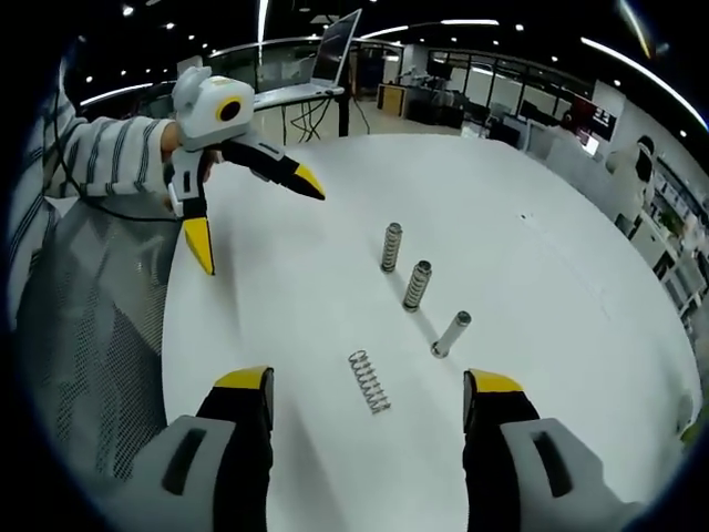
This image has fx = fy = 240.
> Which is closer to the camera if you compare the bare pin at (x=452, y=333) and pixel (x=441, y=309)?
the bare pin at (x=452, y=333)
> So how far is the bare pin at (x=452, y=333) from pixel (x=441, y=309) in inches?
Estimated: 2.6 in.
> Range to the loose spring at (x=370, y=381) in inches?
Somewhere near 6.9 in.
